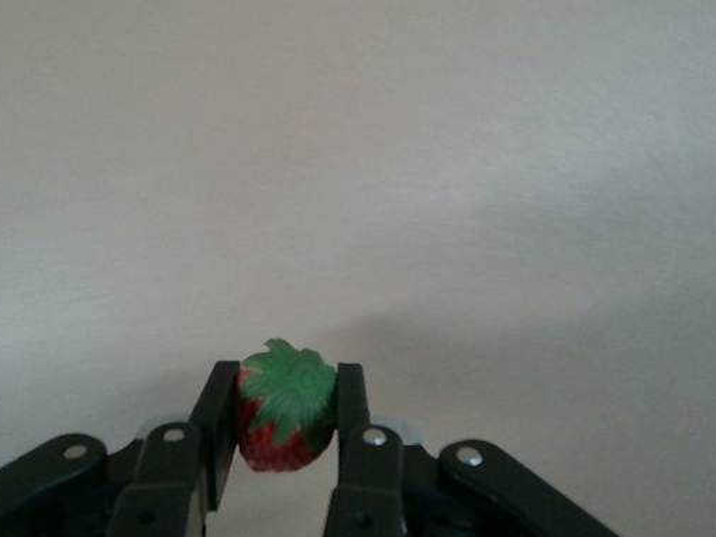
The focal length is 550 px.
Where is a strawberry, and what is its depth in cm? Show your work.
Pixel: (284, 385)
Endpoints: (286, 341), (286, 470)
Apparent size = 470 - 341 = 129 px
Actual size ≈ 3.4 cm
Distance = focal length · actual size / apparent size = 550 · 3.4 / 129 = 14.5 cm
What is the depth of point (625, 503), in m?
0.213
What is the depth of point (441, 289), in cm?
22.4
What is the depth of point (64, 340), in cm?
21.9
